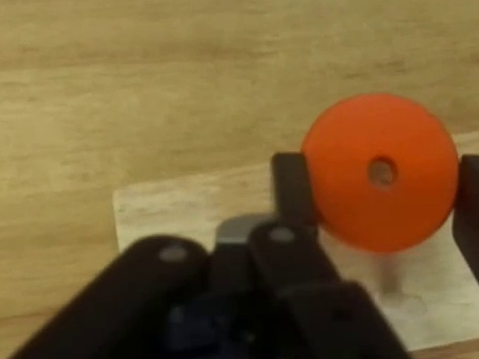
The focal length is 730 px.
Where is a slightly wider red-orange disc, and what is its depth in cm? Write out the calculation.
Position in the image: (378, 147)
Edge pixels: (365, 95), (403, 249)
Size in pixels = sqrt((403 - 365)^2 + (249 - 95)^2) = 159 px
Actual size ≈ 3.5 cm
Distance = focal length * actual size / size in pixels = 730 * 3.5 / 159 = 16.1 cm
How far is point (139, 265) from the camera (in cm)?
11.5
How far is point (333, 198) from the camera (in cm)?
15.9
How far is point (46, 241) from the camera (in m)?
0.195
